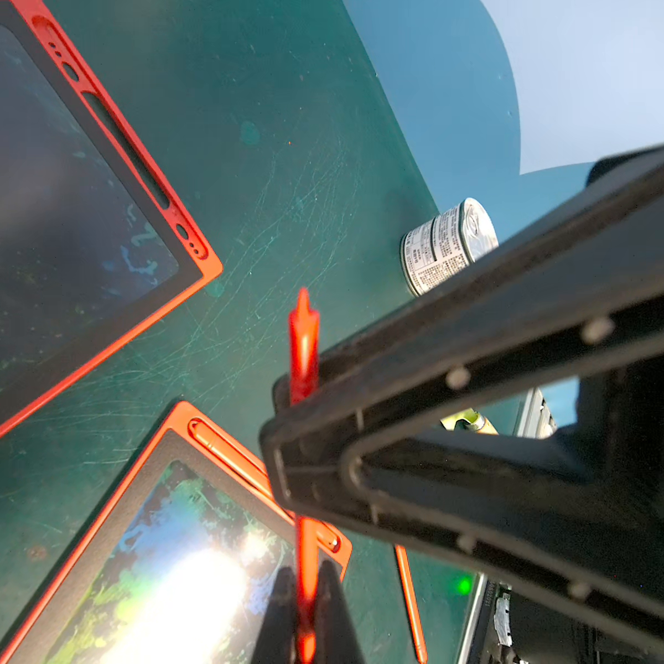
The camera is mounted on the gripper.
offset fingertips→the tin can, gripper frame, all three axes
Measure in metres.
Answer: 0.118 m right, 0.026 m up and 0.253 m forward from the fingertips.
